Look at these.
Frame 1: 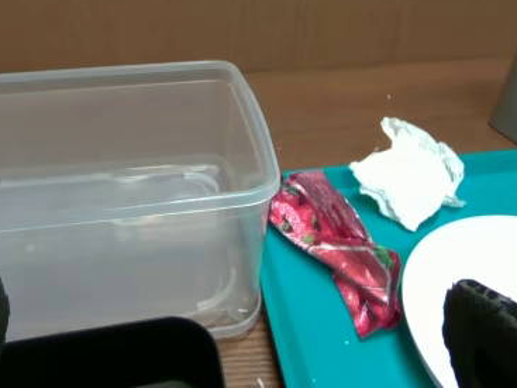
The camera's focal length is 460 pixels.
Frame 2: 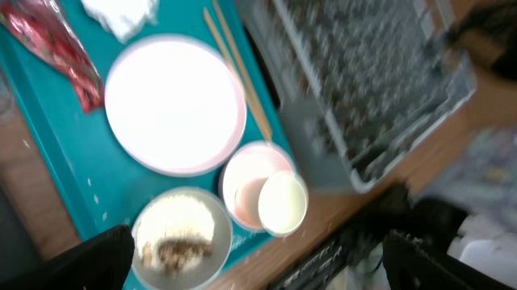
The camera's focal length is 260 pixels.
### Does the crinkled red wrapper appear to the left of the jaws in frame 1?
no

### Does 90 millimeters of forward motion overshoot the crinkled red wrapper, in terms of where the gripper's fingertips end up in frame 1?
no

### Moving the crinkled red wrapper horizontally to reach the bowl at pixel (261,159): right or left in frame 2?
right

